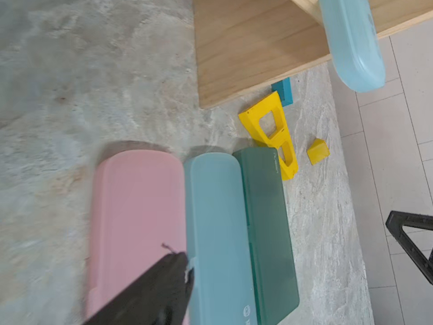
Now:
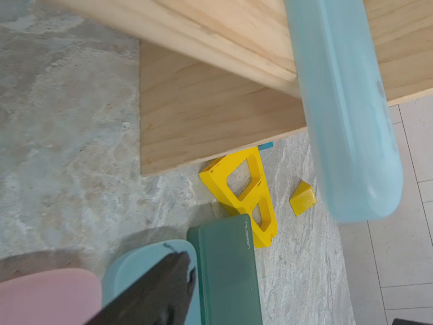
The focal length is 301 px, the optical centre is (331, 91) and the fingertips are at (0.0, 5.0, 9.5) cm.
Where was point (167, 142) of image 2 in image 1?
[218, 81]
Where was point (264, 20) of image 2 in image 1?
out of view
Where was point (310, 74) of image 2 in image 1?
[325, 0]
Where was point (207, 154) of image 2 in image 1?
[250, 85]
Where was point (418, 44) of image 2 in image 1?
out of view
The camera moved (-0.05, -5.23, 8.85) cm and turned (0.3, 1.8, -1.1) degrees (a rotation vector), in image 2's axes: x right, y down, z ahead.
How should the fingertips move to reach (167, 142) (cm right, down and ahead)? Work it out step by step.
Same point in image 1: (218, 81)
Lens distortion: small, but non-square pixels can throw off triangulation
Depth by eye ~ 25.5 cm
Right of the camera ~ -13.9 cm
Down from the camera ~ 4.0 cm
From the fingertips = (right, down, depth) - fingertips = (-13.9, 4.0, 25.5) - (0.0, 5.0, 9.5) = (-13.9, -1.0, 16.0) cm
If I closed now, would that point be between the fingertips? no
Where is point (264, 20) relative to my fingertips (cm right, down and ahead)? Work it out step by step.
Same point in image 1: out of view, so can't triangulate
Depth by eye ~ 11.1 cm
Right of the camera = (x - centre x) * depth / focal length = (264 - 331) * 11.1 / 301 = -2.5 cm
Down from the camera = (y - centre y) * depth / focal length = (20 - 91) * 11.1 / 301 = -2.6 cm
From the fingertips = (right, down, depth) - fingertips = (-2.5, -2.6, 11.1) - (0.0, 5.0, 9.5) = (-2.5, -7.6, 1.6) cm
If I closed now, would that point be between the fingertips? no
